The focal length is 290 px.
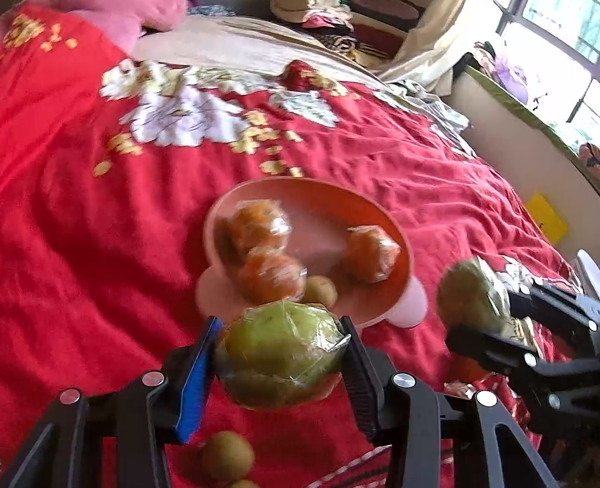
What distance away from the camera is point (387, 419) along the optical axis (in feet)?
0.214

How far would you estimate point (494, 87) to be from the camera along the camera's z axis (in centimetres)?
131.4

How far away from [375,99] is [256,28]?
0.793m

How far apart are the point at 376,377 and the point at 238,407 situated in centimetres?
9.0

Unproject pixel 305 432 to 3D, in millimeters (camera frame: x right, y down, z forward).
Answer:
(5, 103, 136)

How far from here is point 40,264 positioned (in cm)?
13.7

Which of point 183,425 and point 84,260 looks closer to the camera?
point 183,425

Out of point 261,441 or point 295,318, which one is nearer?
point 295,318

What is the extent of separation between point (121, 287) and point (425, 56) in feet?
5.804

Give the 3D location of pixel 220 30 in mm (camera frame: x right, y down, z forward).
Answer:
(-277, -812, 850)

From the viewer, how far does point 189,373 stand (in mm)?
77

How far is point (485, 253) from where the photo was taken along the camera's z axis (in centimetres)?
28.8

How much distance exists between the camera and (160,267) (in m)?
0.162

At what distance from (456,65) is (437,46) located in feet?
1.186

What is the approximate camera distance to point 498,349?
0.113 m

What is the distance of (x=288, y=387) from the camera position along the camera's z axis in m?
0.084

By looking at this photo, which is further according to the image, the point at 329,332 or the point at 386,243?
the point at 386,243
